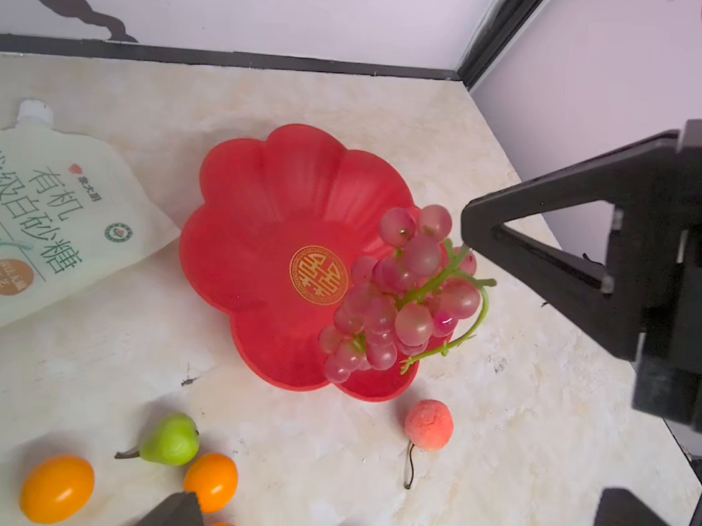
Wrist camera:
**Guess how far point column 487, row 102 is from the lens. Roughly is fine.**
It's 0.77 meters away.

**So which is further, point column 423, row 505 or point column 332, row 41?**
Point column 332, row 41, it's more distant.

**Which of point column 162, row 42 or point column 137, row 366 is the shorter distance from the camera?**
point column 137, row 366

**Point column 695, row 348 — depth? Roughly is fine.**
0.09 meters or so.

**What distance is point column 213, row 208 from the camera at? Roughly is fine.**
Roughly 0.34 meters.

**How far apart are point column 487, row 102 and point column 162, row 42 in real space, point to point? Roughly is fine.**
The distance is about 0.55 meters.

